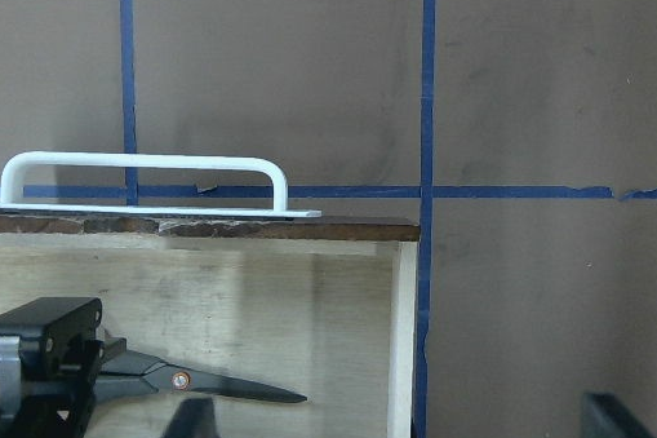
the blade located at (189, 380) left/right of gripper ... left
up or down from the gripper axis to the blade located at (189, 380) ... down
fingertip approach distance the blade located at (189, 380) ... 21.3 cm
